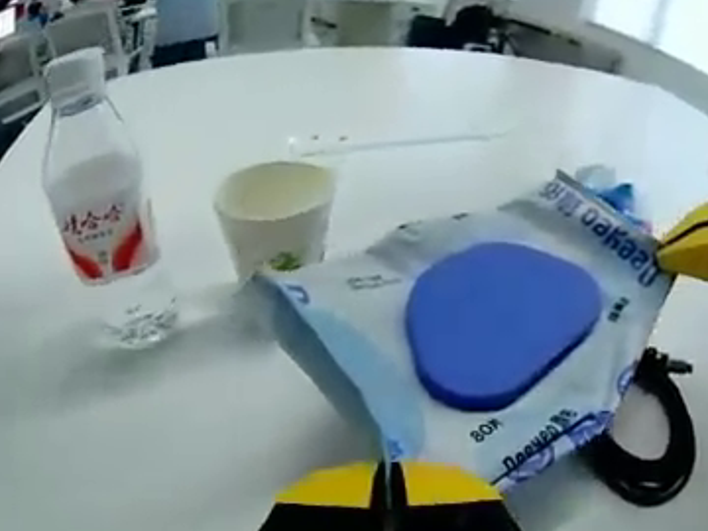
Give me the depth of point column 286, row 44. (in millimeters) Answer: 1928 millimetres.
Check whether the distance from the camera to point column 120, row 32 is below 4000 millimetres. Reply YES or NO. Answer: YES.
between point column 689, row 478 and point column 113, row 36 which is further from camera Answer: Point column 113, row 36.
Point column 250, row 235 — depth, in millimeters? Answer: 219 millimetres.
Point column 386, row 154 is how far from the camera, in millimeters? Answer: 468 millimetres.
